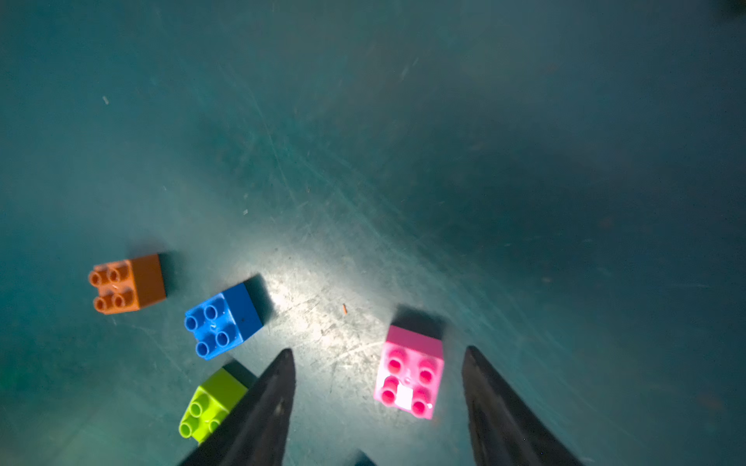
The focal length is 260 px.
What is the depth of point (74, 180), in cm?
19.8
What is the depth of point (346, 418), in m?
0.17
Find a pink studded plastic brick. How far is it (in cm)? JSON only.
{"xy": [410, 369], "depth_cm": 13.5}
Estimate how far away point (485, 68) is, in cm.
14.1
